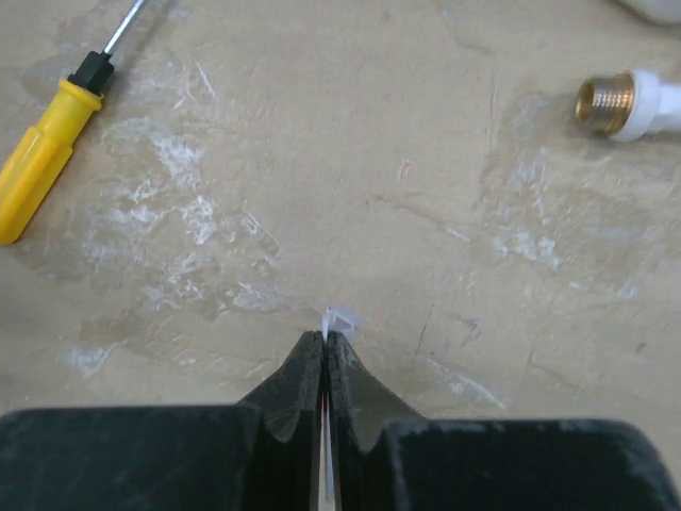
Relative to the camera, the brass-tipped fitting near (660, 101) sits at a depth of 177 millimetres.
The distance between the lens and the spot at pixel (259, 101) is 213 millimetres.
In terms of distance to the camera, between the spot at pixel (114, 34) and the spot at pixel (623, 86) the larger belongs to the spot at pixel (114, 34).
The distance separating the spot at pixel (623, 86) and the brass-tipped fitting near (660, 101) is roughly 15 millimetres.
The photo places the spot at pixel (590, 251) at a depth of 197 millimetres.
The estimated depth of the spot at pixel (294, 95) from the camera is 212 millimetres.
